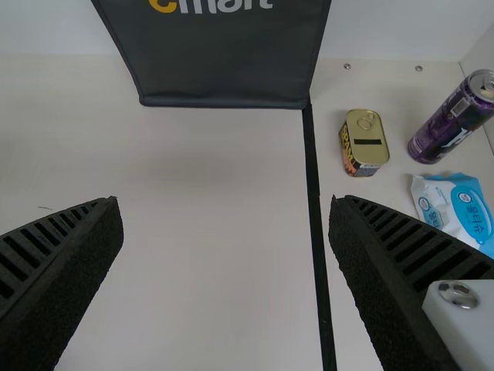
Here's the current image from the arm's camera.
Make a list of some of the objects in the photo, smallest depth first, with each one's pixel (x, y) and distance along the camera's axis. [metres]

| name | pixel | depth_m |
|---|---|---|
| purple beverage can | [471, 104] | 0.376 |
| blue white wipes pack | [455, 204] | 0.411 |
| black emart bag | [213, 53] | 0.445 |
| rectangular gold tin can | [365, 149] | 0.454 |

